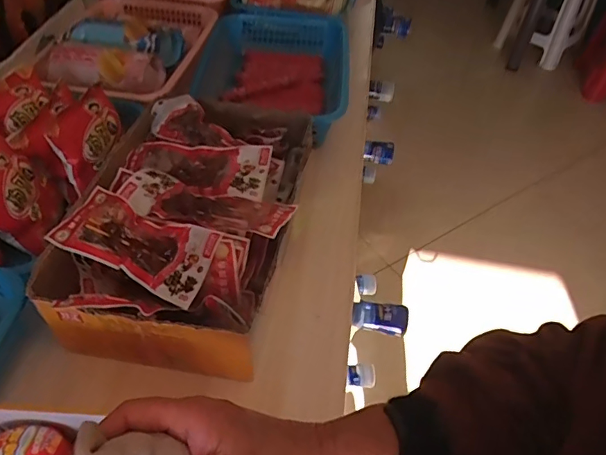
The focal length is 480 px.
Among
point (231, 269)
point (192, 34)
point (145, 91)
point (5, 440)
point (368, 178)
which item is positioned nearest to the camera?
point (5, 440)

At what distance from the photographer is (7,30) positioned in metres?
0.769

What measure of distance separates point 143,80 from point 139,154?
163 mm

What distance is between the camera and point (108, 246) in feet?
1.641

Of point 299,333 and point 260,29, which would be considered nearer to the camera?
point 299,333

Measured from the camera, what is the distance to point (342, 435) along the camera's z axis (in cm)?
30.7

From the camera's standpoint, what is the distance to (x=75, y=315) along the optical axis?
0.478 meters

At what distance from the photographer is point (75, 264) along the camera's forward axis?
1.775 feet

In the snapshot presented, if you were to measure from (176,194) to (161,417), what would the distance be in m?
0.329

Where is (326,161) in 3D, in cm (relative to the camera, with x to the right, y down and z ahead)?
(4.1, -11.4, 83.5)

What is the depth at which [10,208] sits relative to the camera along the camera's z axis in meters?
0.565

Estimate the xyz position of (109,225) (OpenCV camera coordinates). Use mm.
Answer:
(-206, -2, 509)

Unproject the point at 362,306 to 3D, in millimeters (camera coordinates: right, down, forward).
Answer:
(110, 145, 879)

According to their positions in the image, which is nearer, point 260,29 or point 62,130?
point 62,130

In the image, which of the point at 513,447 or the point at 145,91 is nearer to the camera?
the point at 513,447

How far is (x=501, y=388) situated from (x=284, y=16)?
0.847 meters

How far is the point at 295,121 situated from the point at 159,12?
0.484m

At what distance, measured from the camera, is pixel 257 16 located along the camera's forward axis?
0.923 m

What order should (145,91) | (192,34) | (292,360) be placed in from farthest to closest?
(192,34), (145,91), (292,360)

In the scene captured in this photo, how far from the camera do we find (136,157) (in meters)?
0.634

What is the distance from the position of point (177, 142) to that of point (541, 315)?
175.7 cm

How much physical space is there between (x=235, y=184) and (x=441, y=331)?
1521 mm

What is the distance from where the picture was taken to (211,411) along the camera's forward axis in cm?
30.0
